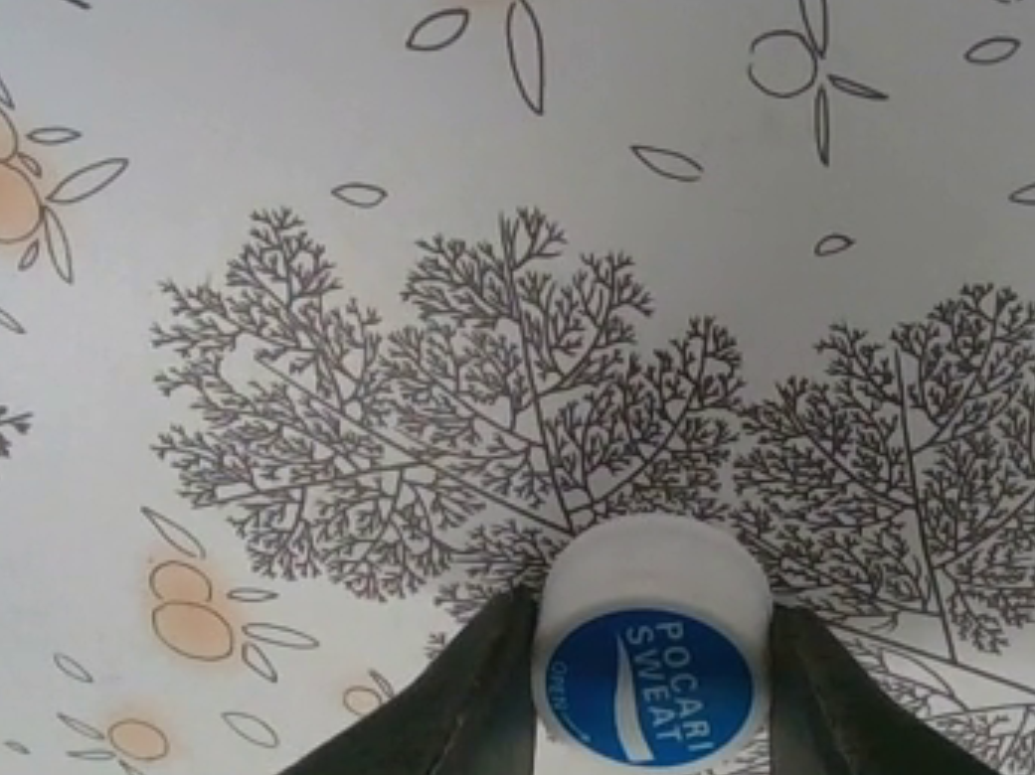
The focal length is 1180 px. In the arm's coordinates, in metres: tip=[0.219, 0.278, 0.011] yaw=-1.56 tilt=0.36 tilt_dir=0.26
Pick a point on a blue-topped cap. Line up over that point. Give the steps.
Blue-topped cap: at (651, 687)
Where the gripper would land: (657, 625)
Gap right in the image: about 0.001 m
Gap up in the image: about 0.000 m
Image right, in the arm's axes = (cos(yaw), sin(yaw)) = (cos(-1.56), sin(-1.56)) = (0.011, -1.000)
Image up, in the arm's axes = (-sin(yaw), cos(yaw)) = (1.000, 0.011)
Move = gap right * image right + gap up * image up = 0.001 * (0.011, -1.000) + 0.000 * (1.000, 0.011) = (0.000, -0.001) m
New position = tip + move = (0.219, 0.278) + (0.000, -0.001) = (0.219, 0.277) m
Length of the move = sqrt(0.000^2 + (-0.001)^2) = 0.001 m
Lined up already (within 0.02 m)? 0.001 < 0.02, so yes
